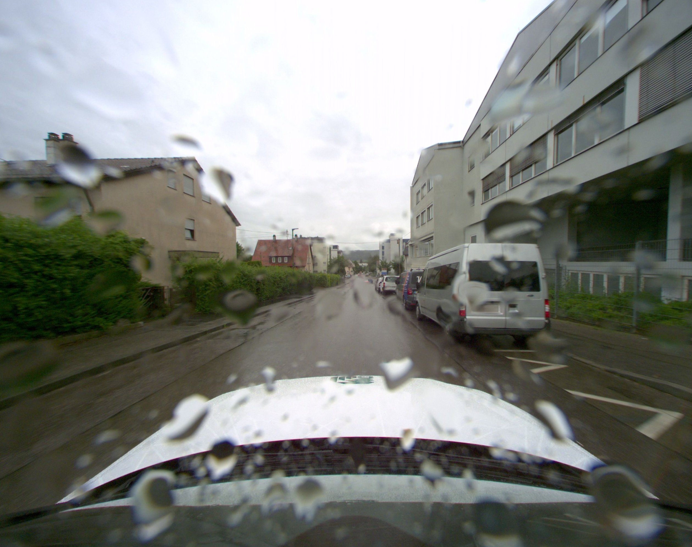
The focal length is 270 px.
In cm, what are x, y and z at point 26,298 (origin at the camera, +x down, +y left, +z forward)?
(45, 587, 493)

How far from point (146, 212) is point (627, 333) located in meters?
18.4

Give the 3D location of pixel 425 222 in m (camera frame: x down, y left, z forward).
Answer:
(-6.41, -10.14, 34.04)

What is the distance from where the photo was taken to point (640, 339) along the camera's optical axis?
5721mm

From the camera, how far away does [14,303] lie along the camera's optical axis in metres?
4.88

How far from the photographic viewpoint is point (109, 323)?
6.78m

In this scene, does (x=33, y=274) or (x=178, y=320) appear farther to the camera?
(x=178, y=320)

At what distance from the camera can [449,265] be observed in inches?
228

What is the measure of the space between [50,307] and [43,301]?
269 mm

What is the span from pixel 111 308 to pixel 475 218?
25.0 meters

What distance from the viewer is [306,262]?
49799 mm

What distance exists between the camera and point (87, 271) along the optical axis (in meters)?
6.10

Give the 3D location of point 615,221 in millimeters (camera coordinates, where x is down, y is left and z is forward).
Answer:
(-3147, -16704, 16409)

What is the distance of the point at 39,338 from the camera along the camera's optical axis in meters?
5.54

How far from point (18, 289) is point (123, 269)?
223cm

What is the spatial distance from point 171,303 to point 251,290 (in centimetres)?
574

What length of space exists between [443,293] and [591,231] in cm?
1712

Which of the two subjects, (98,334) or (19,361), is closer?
(19,361)

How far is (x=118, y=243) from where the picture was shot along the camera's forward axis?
23.5 ft

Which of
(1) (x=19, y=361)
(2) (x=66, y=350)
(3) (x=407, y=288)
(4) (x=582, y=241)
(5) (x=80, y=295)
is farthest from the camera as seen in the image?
(4) (x=582, y=241)

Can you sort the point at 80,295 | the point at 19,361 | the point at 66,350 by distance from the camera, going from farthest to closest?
the point at 80,295 > the point at 66,350 > the point at 19,361

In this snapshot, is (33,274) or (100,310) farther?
(100,310)

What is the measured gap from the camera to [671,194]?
986 centimetres
